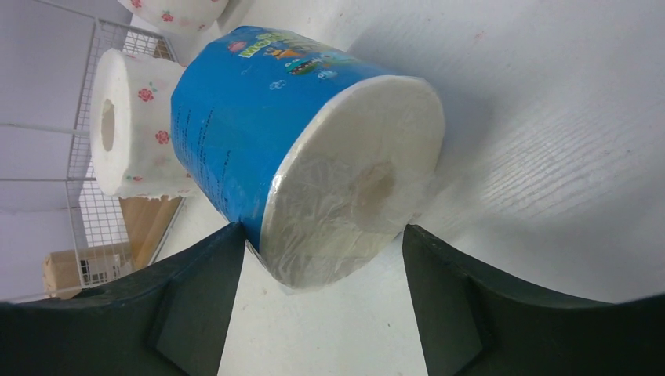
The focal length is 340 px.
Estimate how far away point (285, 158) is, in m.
0.12
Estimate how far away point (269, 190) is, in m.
0.12
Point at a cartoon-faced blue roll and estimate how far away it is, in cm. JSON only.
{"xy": [308, 129], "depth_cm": 11.6}
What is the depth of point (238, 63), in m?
0.15
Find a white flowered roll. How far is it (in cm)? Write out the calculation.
Position in the image: (139, 170)
Edge pixels: (131, 55), (147, 197)
Span in pixels = sqrt((147 - 131)**2 + (197 - 55)**2) = 143 px
True span ~ 10.0 cm
Depth = focal length * true span / span in pixels = 340 * 10.0 / 143 = 23.8 cm
